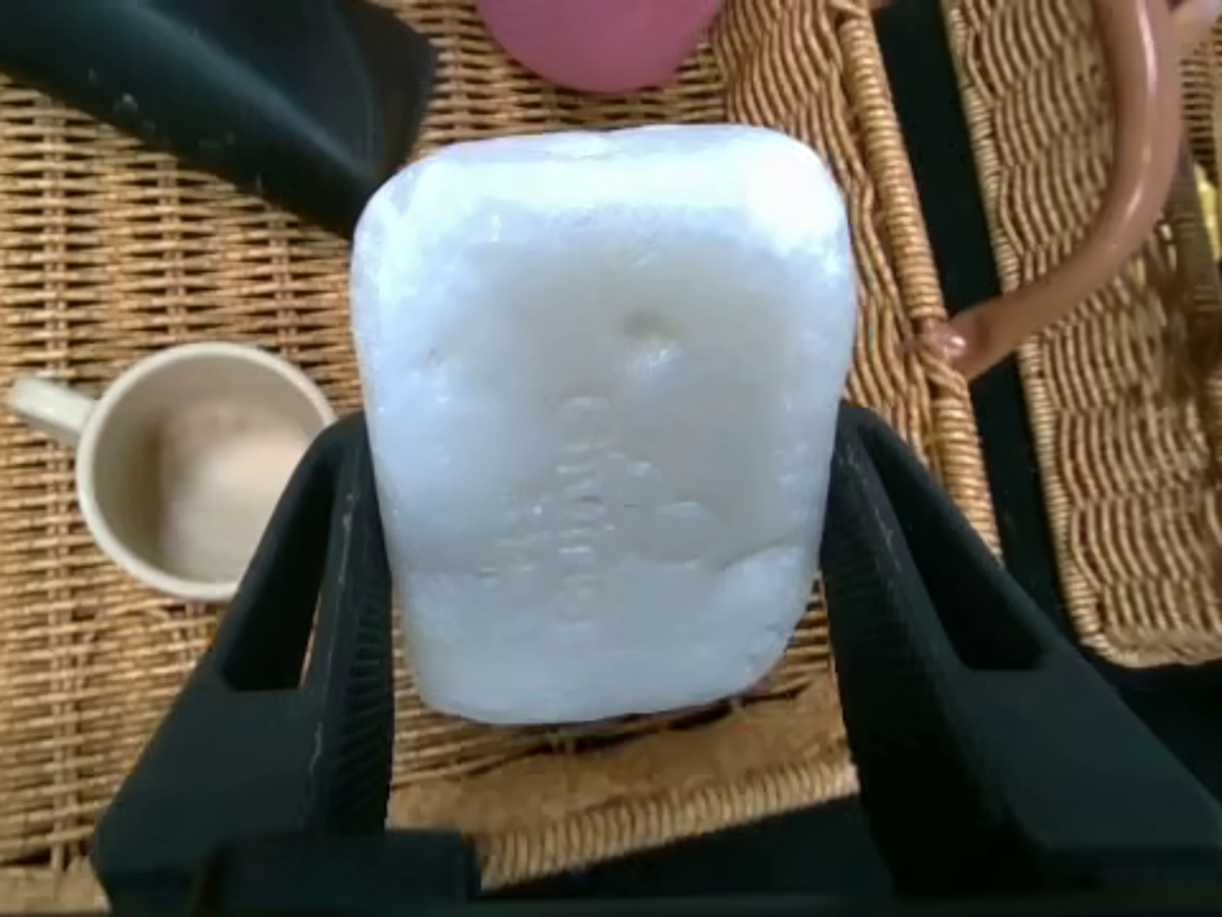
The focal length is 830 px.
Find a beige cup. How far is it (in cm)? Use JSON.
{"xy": [199, 429], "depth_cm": 20.0}
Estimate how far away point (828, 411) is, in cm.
9.8
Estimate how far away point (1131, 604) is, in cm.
26.5
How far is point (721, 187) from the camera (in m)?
0.085
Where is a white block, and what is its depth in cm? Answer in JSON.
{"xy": [602, 276], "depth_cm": 8.7}
